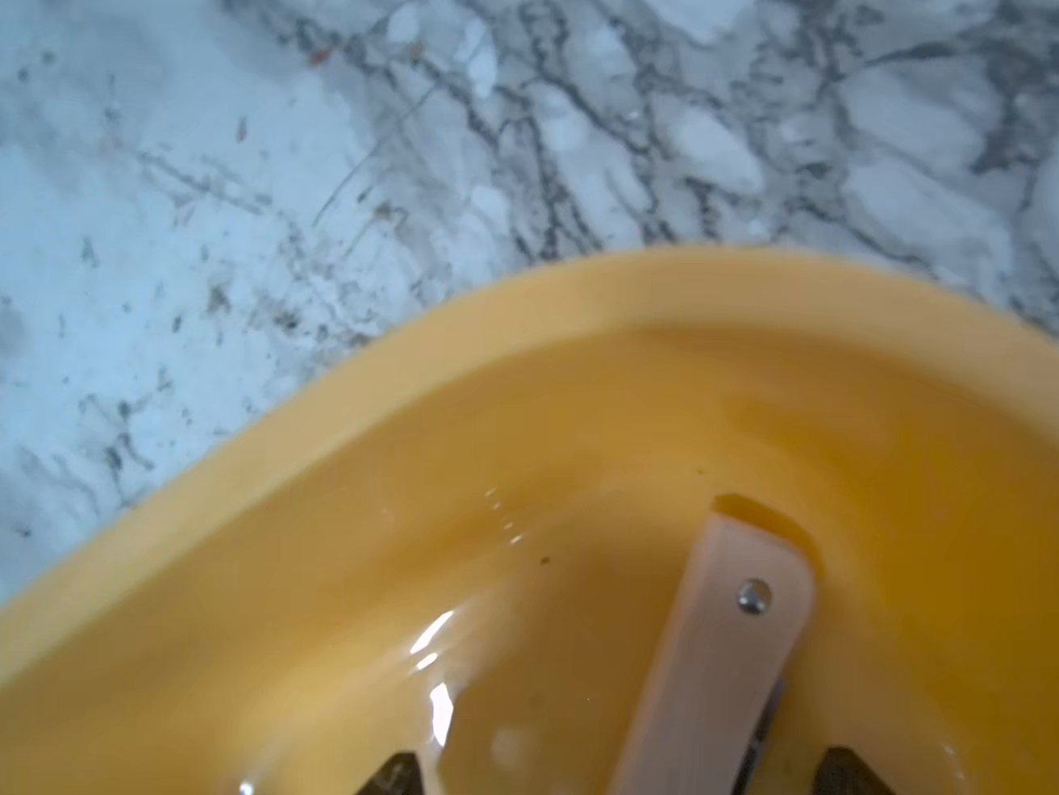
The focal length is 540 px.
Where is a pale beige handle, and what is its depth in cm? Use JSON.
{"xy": [727, 645], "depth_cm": 10.0}
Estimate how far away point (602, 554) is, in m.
0.11
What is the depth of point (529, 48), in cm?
10.7
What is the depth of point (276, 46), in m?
0.11
